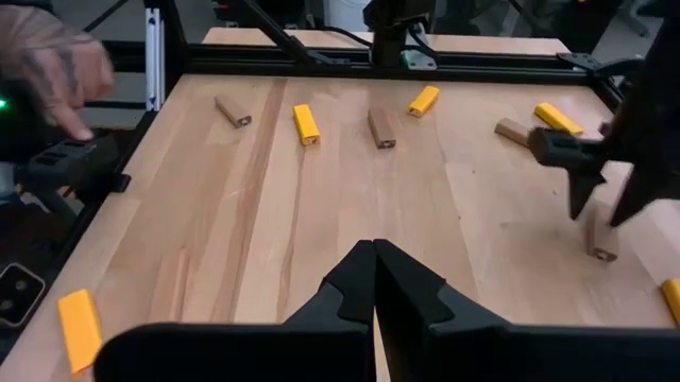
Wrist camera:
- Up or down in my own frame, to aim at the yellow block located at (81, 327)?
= down
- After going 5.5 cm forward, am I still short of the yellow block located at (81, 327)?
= yep
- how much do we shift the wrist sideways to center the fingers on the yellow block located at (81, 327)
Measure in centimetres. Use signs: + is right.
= -23.3
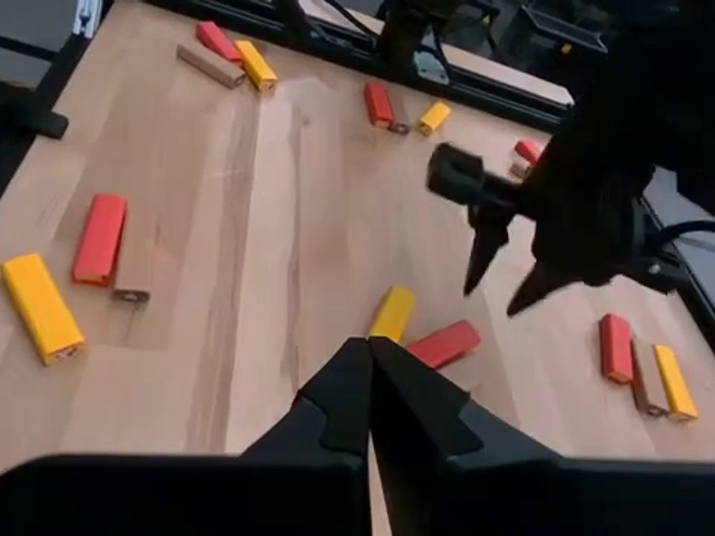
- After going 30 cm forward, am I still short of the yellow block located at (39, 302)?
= nope
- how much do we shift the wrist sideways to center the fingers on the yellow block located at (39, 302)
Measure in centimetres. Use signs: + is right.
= -18.9
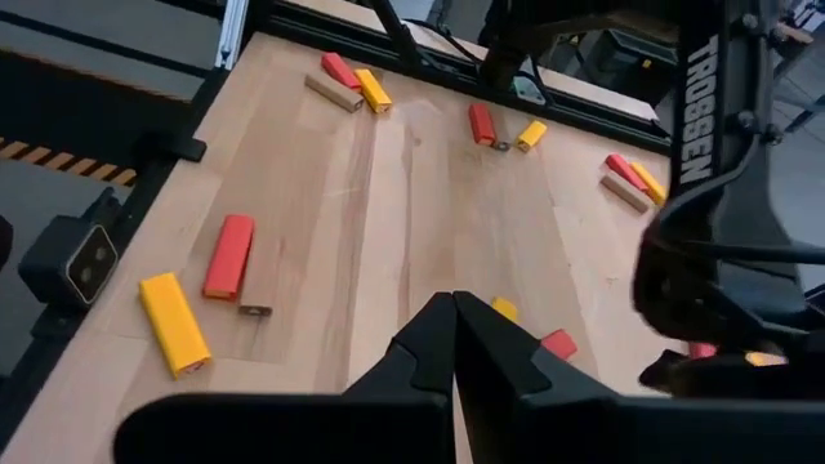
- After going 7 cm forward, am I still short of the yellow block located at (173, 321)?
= yep
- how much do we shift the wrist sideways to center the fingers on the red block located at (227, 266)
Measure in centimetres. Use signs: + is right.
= -15.6
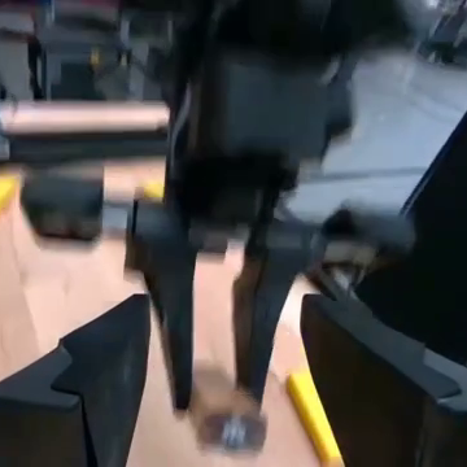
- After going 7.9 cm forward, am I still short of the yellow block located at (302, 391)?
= yep
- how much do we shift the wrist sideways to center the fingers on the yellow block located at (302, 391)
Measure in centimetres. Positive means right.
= 8.5
